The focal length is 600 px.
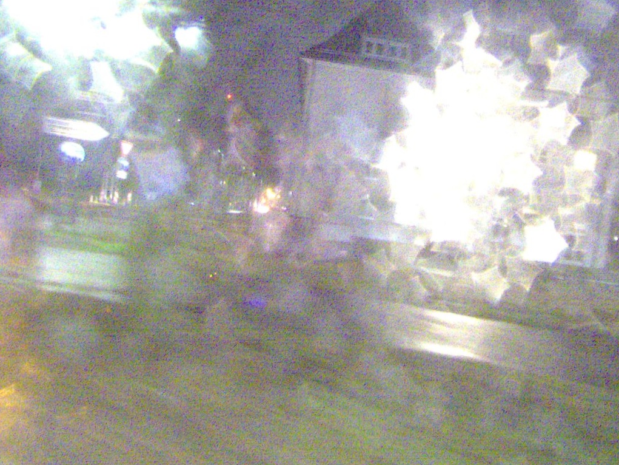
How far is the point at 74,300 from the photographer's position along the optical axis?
7845mm

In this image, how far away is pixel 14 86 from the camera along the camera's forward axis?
7951mm

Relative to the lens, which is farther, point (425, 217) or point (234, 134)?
point (425, 217)

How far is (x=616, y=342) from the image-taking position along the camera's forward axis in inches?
354

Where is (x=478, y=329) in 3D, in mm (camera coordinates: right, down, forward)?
(2612, 1431, 8998)

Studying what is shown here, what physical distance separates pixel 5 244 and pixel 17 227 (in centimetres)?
29

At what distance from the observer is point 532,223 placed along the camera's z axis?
4232cm

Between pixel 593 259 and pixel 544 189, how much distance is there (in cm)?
626

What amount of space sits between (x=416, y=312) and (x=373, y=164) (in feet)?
108

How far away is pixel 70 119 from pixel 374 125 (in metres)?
27.0

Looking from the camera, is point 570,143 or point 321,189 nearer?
point 321,189

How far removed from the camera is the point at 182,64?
6.09 metres

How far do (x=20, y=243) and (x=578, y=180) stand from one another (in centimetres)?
4154

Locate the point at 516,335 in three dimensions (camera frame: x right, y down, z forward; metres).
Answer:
(3.11, 1.48, 8.69)

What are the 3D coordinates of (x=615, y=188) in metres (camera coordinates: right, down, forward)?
(22.62, -3.16, 42.24)

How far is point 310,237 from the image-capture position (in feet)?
63.0

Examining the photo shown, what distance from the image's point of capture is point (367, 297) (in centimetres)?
1136

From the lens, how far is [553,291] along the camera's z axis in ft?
53.6

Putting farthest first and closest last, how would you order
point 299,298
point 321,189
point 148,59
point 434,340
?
point 321,189 → point 148,59 → point 299,298 → point 434,340

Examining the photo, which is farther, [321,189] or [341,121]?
[341,121]

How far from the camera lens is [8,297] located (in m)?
7.76

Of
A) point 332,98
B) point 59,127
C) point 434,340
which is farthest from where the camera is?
point 332,98

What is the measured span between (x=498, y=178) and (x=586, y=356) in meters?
36.6
